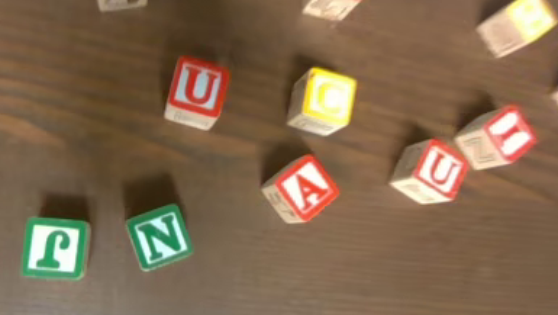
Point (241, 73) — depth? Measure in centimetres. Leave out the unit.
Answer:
30.9
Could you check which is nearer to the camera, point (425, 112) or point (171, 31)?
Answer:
point (171, 31)
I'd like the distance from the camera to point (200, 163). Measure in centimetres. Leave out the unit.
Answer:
29.1
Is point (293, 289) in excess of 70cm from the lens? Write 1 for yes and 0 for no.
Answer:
0
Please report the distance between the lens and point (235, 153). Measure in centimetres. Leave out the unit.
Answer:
29.8
